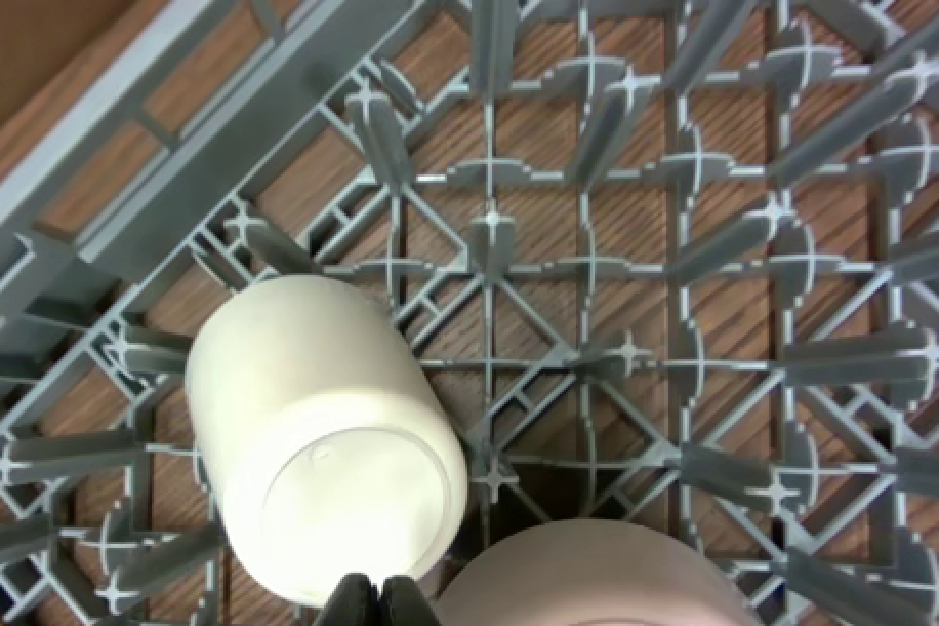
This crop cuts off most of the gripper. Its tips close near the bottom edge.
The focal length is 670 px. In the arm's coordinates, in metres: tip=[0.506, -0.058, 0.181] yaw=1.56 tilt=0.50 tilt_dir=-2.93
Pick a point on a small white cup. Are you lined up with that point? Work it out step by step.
Small white cup: pixel (329, 444)
Spot straight below the gripper: (401, 543)
Gap right in the picture ≈ -0.014 m
Gap up in the picture ≈ 0.022 m
Picture right, in the arm's axes = (cos(yaw), sin(yaw)) = (cos(1.56), sin(1.56)) = (0.011, 1.000)
Picture up, in the arm's axes = (-sin(yaw), cos(yaw)) = (-1.000, 0.011)
Move = gap right × picture right + gap up × picture up = -0.014 × (0.011, 1.000) + 0.022 × (-1.000, 0.011) = (-0.022, -0.014) m
New position = tip + move = (0.506, -0.058) + (-0.022, -0.014) = (0.484, -0.072) m
Length of the move = √((-0.022)² + (-0.014)²) = 0.026 m
Lined up (within 0.02 m)? 0.026 ≥ 0.02, so no
